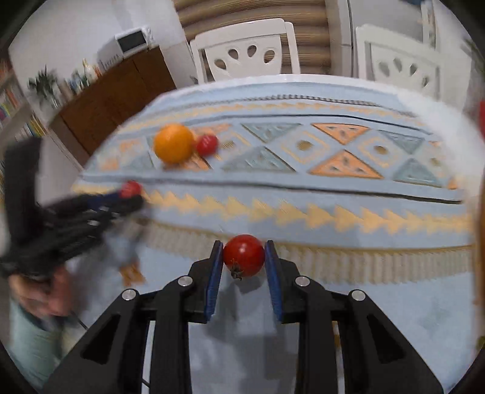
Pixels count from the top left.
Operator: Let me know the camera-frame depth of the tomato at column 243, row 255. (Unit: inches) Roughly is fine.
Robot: 4
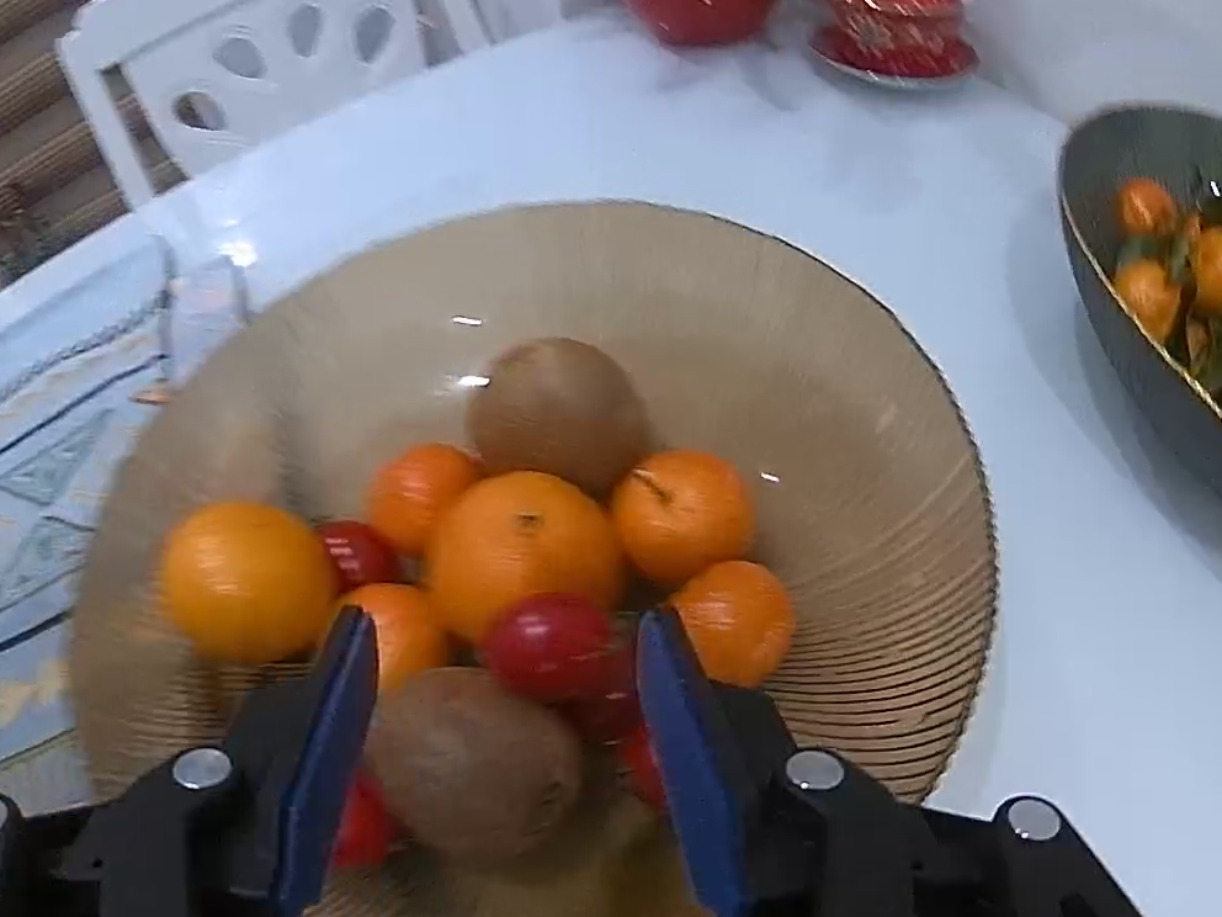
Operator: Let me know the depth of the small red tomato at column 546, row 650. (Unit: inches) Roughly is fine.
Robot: 7
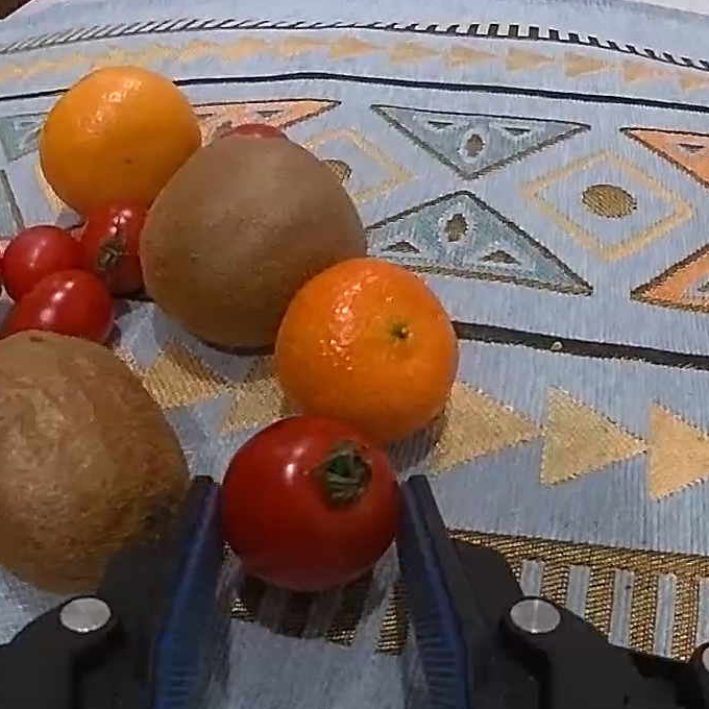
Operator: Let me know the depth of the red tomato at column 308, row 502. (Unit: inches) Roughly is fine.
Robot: 4
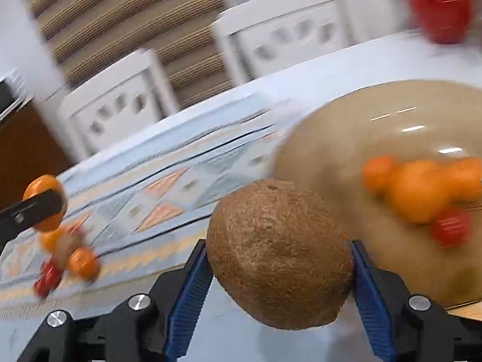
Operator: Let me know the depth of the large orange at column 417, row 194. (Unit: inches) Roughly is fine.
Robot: 9
